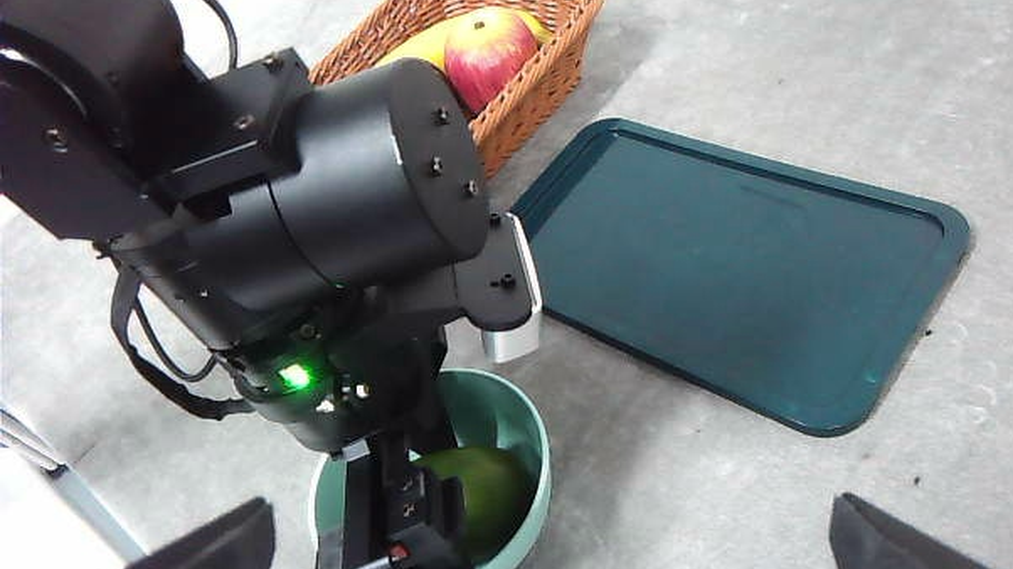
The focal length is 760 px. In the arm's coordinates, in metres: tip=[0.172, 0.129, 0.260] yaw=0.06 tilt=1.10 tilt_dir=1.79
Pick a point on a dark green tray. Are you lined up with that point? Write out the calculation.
Dark green tray: pixel (741, 273)
Spot straight below the gripper: below the image
Offset right in the image ~ 0.046 m
Offset up in the image ~ 0.262 m
Image right, in the arm's axes = (cos(yaw), sin(yaw)) = (cos(0.06), sin(0.06)) = (0.998, 0.060)
Image up, in the arm's axes = (-sin(yaw), cos(yaw)) = (-0.060, 0.998)
Move = offset right * image right + offset up * image up = 0.046 * (0.998, 0.060) + 0.262 * (-0.060, 0.998) = (0.030, 0.264) m
New position = tip + move = (0.172, 0.129) + (0.030, 0.264) = (0.202, 0.393) m
Distance to move = sqrt(0.030**2 + 0.264**2) = 0.266 m
Lined up (within 0.02 m)? 0.266 >= 0.02, so no
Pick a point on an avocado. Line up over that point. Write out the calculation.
Avocado: pixel (480, 494)
Spot straight below the gripper: below the image
Offset right in the image ~ -0.092 m
Offset up in the image ~ 0.115 m
Image right, in the arm's axes = (cos(yaw), sin(yaw)) = (cos(0.06), sin(0.06)) = (0.998, 0.060)
Image up, in the arm's axes = (-sin(yaw), cos(yaw)) = (-0.060, 0.998)
Move = offset right * image right + offset up * image up = -0.092 * (0.998, 0.060) + 0.115 * (-0.060, 0.998) = (-0.099, 0.109) m
New position = tip + move = (0.172, 0.129) + (-0.099, 0.109) = (0.073, 0.238) m
Distance to move = sqrt((-0.099)**2 + 0.109**2) = 0.147 m
Lined up before the move (within 0.02 m)? 0.147 >= 0.02, so no
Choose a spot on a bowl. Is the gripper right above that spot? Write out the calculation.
Bowl: pixel (535, 443)
Spot straight below the gripper: below the image
Offset right in the image ~ -0.069 m
Offset up in the image ~ 0.143 m
Image right, in the arm's axes = (cos(yaw), sin(yaw)) = (cos(0.06), sin(0.06)) = (0.998, 0.060)
Image up, in the arm's axes = (-sin(yaw), cos(yaw)) = (-0.060, 0.998)
Move = offset right * image right + offset up * image up = -0.069 * (0.998, 0.060) + 0.143 * (-0.060, 0.998) = (-0.077, 0.139) m
New position = tip + move = (0.172, 0.129) + (-0.077, 0.139) = (0.095, 0.268) m
Distance to move = sqrt((-0.077)**2 + 0.139**2) = 0.159 m
Lined up (within 0.02 m)? 0.159 >= 0.02, so no
